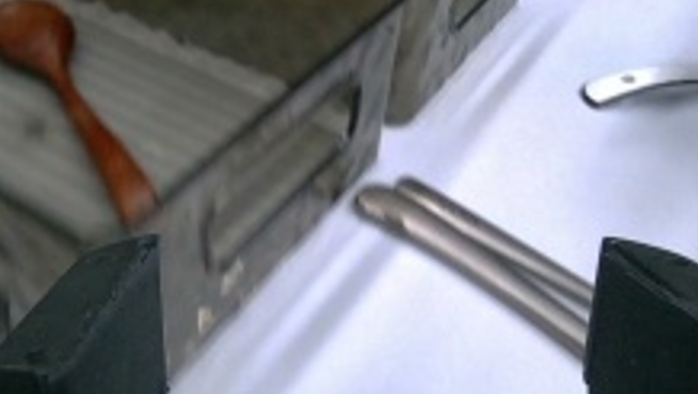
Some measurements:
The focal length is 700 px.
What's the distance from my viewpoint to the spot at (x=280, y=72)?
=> 0.316 meters
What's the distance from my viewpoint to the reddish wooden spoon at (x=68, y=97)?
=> 0.296 meters
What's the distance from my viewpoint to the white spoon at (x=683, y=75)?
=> 0.347 meters
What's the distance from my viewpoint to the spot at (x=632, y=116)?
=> 0.339 meters
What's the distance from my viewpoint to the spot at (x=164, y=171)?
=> 0.278 meters
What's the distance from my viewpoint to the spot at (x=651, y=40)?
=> 0.389 meters
